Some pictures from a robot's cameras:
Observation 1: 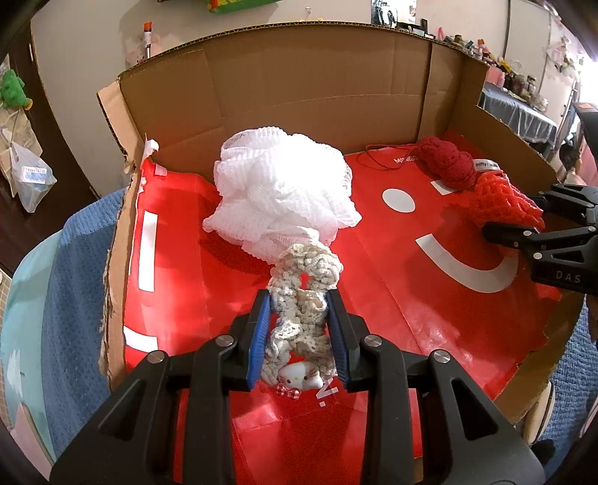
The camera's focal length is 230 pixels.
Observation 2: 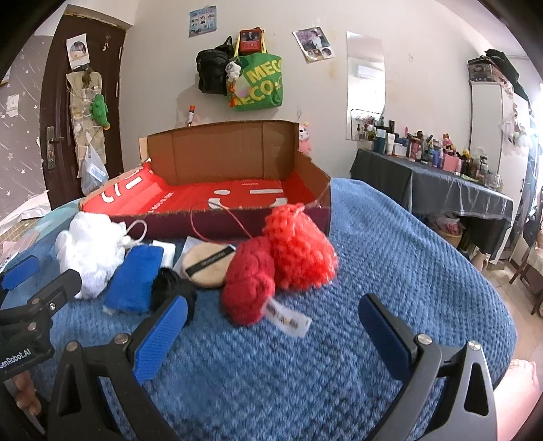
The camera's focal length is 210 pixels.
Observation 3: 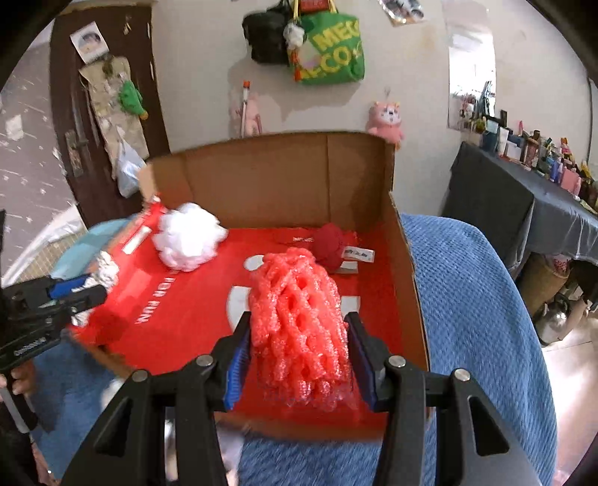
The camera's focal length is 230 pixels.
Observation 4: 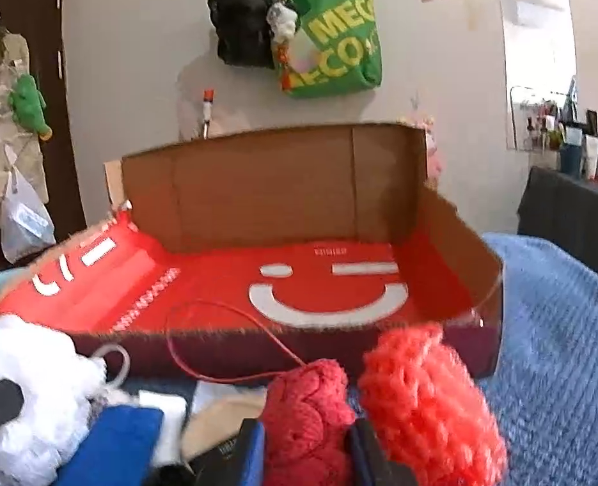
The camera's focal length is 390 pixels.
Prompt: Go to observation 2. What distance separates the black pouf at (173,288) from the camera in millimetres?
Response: 133

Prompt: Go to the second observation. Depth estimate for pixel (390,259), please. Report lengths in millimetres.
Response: 199

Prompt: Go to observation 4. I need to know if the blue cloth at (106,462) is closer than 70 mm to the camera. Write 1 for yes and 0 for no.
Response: 0

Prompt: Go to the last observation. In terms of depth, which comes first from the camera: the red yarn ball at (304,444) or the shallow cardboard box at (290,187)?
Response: red yarn ball

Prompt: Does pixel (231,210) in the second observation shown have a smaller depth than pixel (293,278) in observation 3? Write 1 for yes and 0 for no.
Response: 0

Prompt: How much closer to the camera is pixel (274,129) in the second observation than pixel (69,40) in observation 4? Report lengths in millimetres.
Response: 959

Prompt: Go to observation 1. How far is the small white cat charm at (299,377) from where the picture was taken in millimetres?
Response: 95

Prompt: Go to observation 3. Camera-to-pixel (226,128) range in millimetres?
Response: 1147

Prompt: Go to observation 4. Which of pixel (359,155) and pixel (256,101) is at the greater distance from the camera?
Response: pixel (256,101)

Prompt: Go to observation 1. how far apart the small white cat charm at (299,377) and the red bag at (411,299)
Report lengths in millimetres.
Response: 87

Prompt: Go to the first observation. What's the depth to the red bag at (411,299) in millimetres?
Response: 134

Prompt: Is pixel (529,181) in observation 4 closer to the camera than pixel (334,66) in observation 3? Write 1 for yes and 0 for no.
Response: 0

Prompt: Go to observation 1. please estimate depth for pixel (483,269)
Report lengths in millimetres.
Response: 141

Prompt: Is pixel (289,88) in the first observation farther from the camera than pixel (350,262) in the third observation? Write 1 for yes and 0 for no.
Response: 0

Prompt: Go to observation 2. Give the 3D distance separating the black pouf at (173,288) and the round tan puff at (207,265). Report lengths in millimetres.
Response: 47

